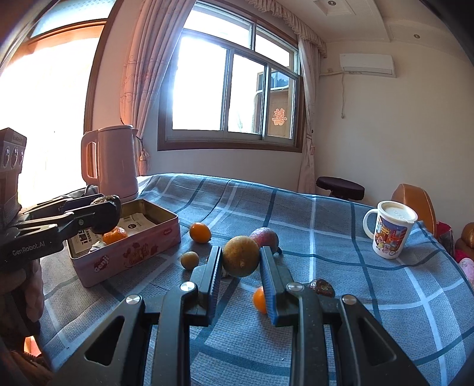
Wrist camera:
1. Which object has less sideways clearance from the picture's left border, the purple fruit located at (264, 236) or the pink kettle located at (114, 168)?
The pink kettle
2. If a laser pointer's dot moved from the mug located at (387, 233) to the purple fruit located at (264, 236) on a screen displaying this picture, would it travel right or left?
Left
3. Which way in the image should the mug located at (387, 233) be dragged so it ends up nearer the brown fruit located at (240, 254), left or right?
Left
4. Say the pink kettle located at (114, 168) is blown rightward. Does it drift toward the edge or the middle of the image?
The middle
